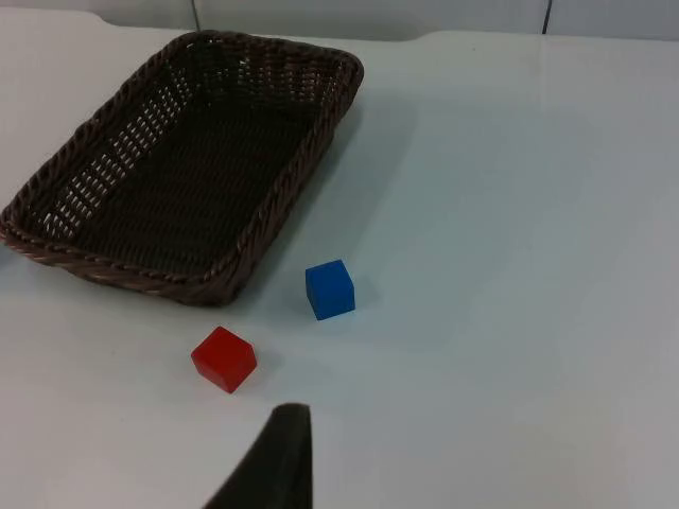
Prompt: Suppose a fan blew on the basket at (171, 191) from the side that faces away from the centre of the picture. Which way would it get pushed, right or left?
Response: right

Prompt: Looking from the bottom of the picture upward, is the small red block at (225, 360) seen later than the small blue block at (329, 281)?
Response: no

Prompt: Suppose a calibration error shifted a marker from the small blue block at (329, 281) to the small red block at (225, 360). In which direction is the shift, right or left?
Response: left

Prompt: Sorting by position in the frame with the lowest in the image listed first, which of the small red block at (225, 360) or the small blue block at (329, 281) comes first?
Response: the small red block

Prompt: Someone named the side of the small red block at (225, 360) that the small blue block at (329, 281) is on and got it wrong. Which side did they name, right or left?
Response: left

